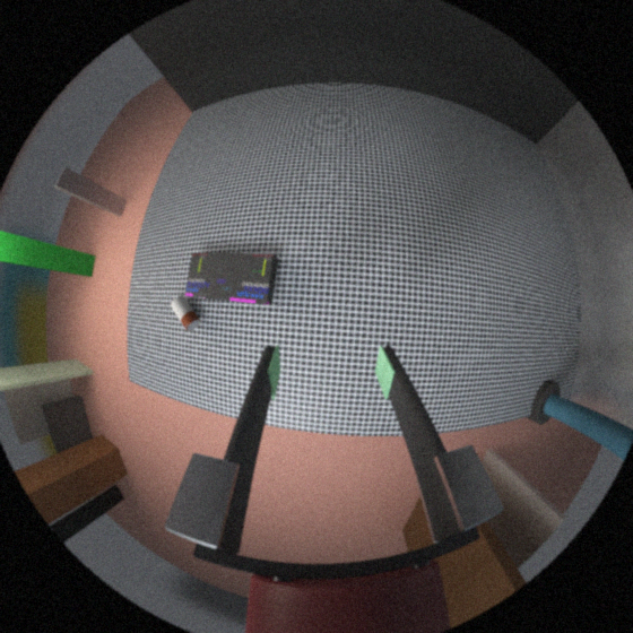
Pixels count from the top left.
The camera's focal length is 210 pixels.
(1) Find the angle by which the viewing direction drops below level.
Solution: 84°
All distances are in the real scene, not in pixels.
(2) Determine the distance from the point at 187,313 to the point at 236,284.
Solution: 92 millimetres
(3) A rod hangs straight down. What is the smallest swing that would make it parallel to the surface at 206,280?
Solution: 90°
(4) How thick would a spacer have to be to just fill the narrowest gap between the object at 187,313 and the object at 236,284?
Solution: 10 millimetres
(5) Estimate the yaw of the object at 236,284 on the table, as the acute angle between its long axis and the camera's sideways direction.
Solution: 7°
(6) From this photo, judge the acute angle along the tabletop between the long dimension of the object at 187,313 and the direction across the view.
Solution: 46°
